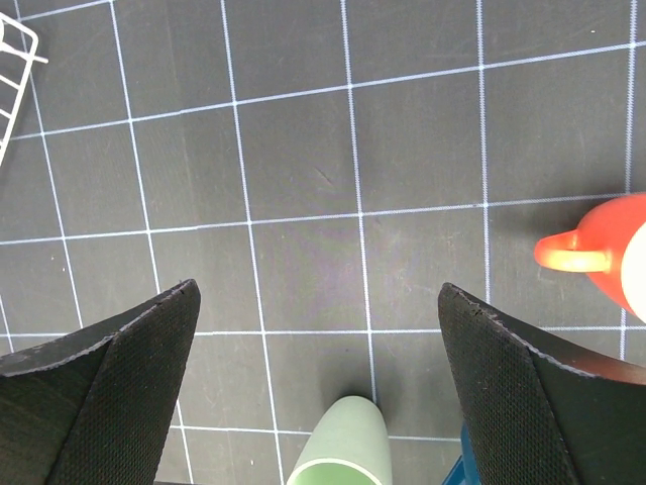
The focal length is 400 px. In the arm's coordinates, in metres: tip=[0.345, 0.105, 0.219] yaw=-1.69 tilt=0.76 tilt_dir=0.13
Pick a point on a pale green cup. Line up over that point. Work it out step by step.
Pale green cup: at (346, 452)
Where the gripper would land: (373, 230)
Gap right in the image ≈ -0.006 m
Gap up in the image ≈ -0.152 m
Image right, in the arm's axes = (cos(yaw), sin(yaw)) = (cos(-1.69), sin(-1.69)) = (-0.119, -0.993)
Image up, in the arm's axes = (-sin(yaw), cos(yaw)) = (0.993, -0.119)
Move = gap right × image right + gap up × image up = -0.006 × (-0.119, -0.993) + (-0.152) × (0.993, -0.119) = (-0.150, 0.024) m
New position = tip + move = (0.345, 0.105) + (-0.150, 0.024) = (0.195, 0.129) m
Distance to move = √((-0.150)² + 0.024²) = 0.152 m
Lined up to begin with (within 0.02 m)? 0.152 ≥ 0.02, so no
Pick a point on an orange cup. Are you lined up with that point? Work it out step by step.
Orange cup: at (604, 248)
Where the gripper would land: (373, 230)
Gap right in the image ≈ 0.147 m
Gap up in the image ≈ 0.003 m
Image right, in the arm's axes = (cos(yaw), sin(yaw)) = (cos(-1.69), sin(-1.69)) = (-0.119, -0.993)
Image up, in the arm's axes = (-sin(yaw), cos(yaw)) = (0.993, -0.119)
Move = gap right × image right + gap up × image up = 0.147 × (-0.119, -0.993) + 0.003 × (0.993, -0.119) = (-0.015, -0.146) m
New position = tip + move = (0.345, 0.105) + (-0.015, -0.146) = (0.330, -0.041) m
Distance to move = √((-0.015)² + (-0.146)²) = 0.147 m
Lined up (within 0.02 m)? 0.147 ≥ 0.02, so no
